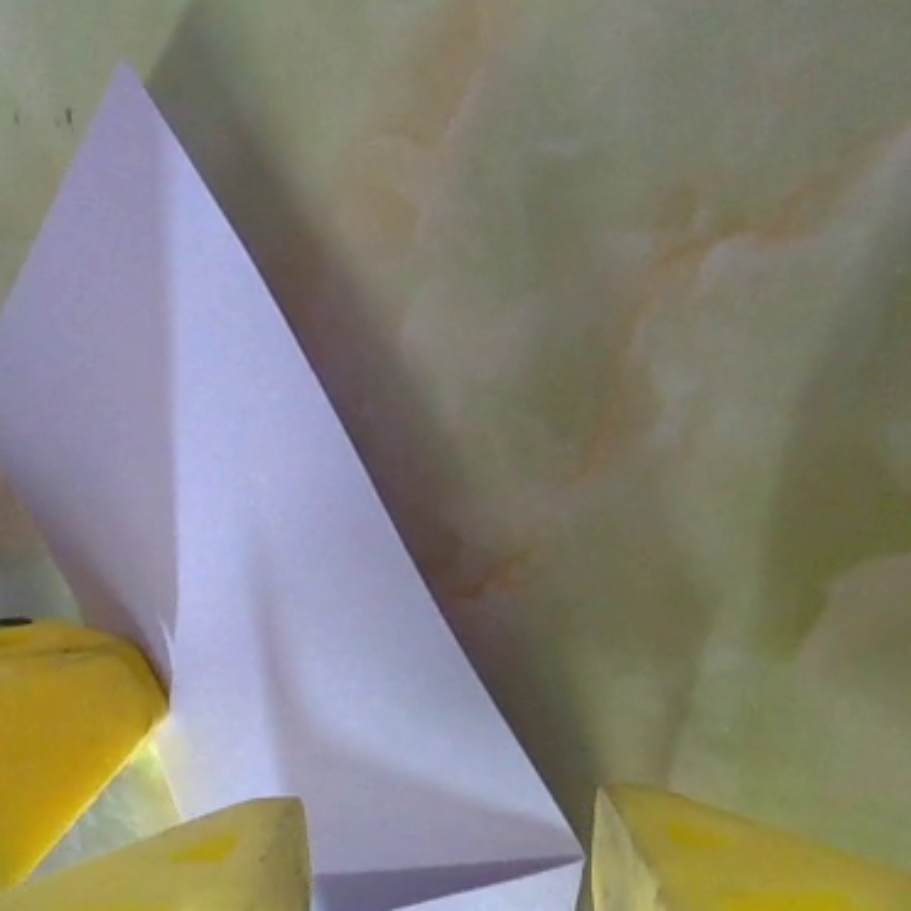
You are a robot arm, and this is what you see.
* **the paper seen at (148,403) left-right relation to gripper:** Left.
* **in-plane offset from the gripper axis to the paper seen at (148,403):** Left by 0.04 m; up by 0.02 m.
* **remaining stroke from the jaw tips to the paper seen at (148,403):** 0.06 m.
